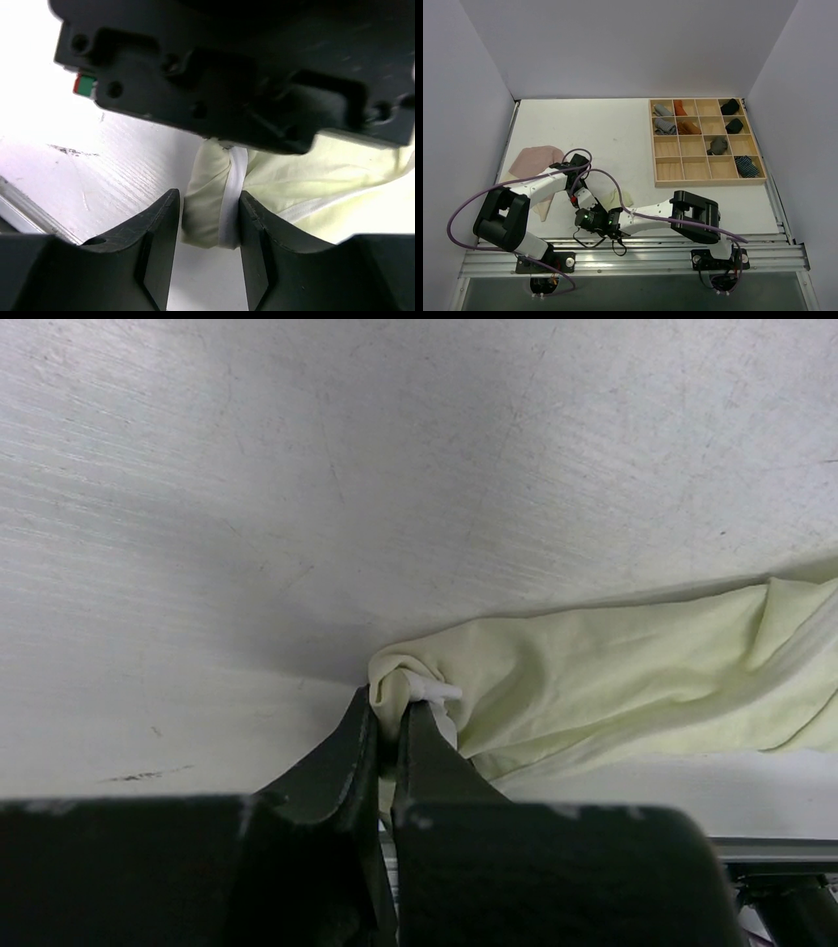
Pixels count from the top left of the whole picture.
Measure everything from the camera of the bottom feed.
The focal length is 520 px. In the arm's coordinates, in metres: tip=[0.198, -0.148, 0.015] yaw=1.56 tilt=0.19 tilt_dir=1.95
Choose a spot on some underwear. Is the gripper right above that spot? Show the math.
Underwear: at (614, 672)
Spot straight below the gripper: (396, 679)
Offset right in the image ~ 0.066 m
Offset up in the image ~ 0.001 m
Image right, in the arm's axes = (cos(yaw), sin(yaw)) = (cos(1.56), sin(1.56)) = (0.011, 1.000)
Image up, in the arm's axes = (-sin(yaw), cos(yaw)) = (-1.000, 0.011)
Move = offset right * image right + offset up * image up = 0.066 * (0.011, 1.000) + 0.001 * (-1.000, 0.011) = (0.000, 0.066) m
Goal = tip + move = (0.198, -0.148) + (0.000, 0.066) = (0.198, -0.082) m
Length of the move = sqrt(0.000**2 + 0.066**2) = 0.066 m
Lined up (within 0.02 m)? 0.066 >= 0.02, so no
